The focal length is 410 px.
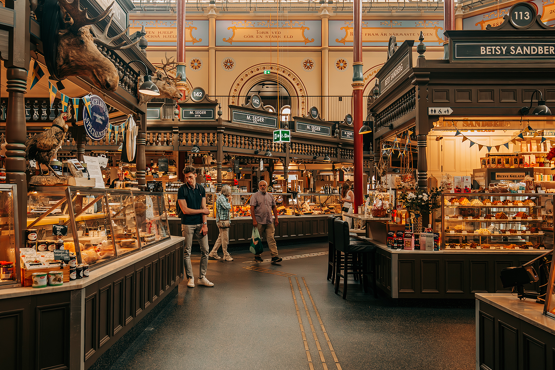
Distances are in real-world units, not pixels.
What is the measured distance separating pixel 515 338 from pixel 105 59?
4.07 meters

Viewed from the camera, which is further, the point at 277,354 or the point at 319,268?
the point at 319,268

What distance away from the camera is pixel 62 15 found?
343 cm

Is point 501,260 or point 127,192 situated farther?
point 501,260

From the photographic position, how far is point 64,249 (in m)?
2.85

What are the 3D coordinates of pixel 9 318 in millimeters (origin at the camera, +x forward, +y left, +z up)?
(2471, 1672, -831)

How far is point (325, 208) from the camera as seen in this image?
512 inches

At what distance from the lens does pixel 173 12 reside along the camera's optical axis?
16899mm

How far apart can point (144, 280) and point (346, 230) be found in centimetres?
278

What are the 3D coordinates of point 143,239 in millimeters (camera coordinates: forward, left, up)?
(4741, 1586, -646)

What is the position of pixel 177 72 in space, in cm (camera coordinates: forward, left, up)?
(1208, 306, 341)

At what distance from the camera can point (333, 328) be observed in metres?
4.51

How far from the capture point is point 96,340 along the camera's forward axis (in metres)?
2.99

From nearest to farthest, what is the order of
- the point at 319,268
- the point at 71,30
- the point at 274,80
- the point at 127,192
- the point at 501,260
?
1. the point at 71,30
2. the point at 127,192
3. the point at 501,260
4. the point at 319,268
5. the point at 274,80

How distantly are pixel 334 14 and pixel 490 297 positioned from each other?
53.7 ft

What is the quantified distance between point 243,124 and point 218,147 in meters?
1.19

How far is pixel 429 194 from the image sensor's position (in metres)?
5.67

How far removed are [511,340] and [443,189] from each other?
343 centimetres

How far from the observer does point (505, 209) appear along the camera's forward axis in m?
5.72

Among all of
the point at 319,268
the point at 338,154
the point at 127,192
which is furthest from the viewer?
the point at 338,154

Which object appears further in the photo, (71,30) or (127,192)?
(127,192)

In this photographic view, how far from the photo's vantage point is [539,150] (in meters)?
9.38

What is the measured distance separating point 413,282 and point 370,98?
6694 millimetres
